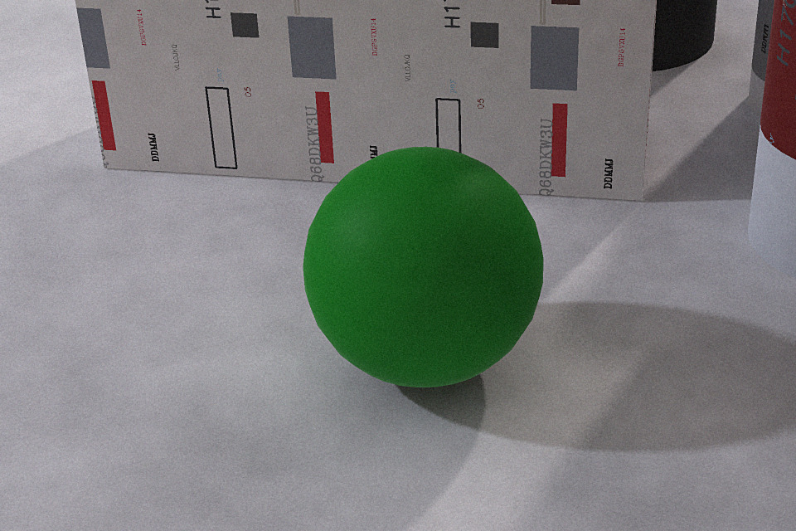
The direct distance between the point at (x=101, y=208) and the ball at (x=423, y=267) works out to 6.9 inches.
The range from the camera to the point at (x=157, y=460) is 14.5 inches.
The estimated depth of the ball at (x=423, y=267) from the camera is 13.8 inches.
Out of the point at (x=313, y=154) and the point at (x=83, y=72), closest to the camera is the point at (x=313, y=154).
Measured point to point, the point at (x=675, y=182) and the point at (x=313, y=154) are 5.1 inches apart.
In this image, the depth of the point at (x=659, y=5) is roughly 21.6 inches.
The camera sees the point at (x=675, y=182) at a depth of 19.1 inches.
